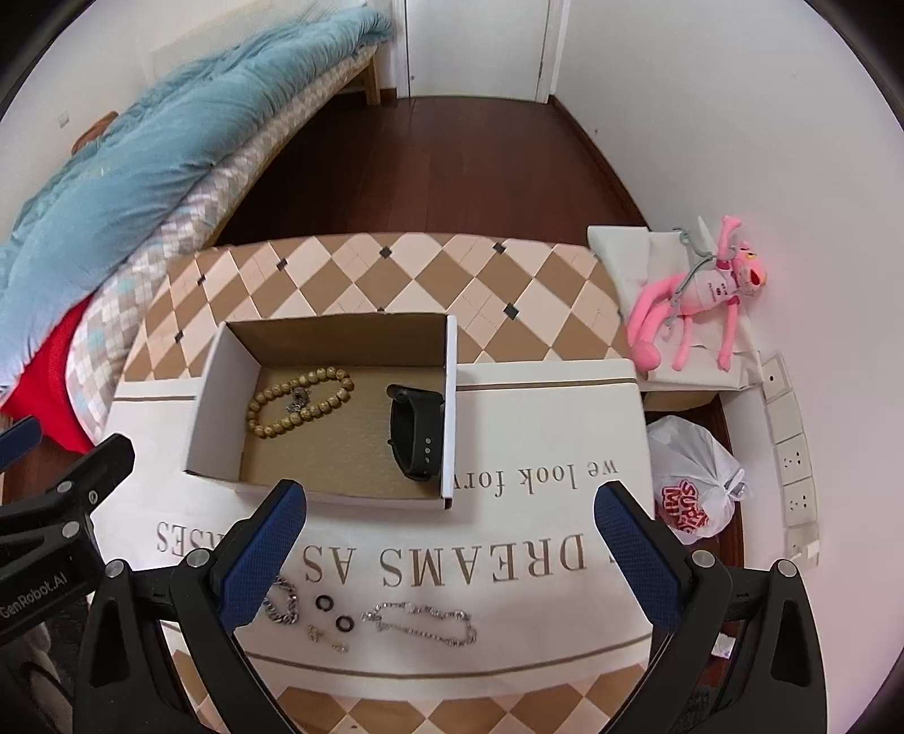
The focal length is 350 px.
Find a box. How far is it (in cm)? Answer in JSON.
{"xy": [340, 457], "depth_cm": 25.6}
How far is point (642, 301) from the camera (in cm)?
61.9
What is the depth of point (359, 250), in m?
0.35
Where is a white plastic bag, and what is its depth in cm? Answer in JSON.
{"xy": [698, 480], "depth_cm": 51.6}
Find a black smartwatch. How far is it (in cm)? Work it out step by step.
Location: (416, 416)
Edge pixels: (415, 388), (415, 480)
Apparent size = 480 − 388 = 92 px
Actual size ≈ 5.9 cm
Depth = focal length × actual size ÷ apparent size = 350 × 5.9 ÷ 92 = 22.4 cm
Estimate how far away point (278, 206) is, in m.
1.09
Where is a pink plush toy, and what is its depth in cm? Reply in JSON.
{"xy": [739, 274], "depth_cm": 49.1}
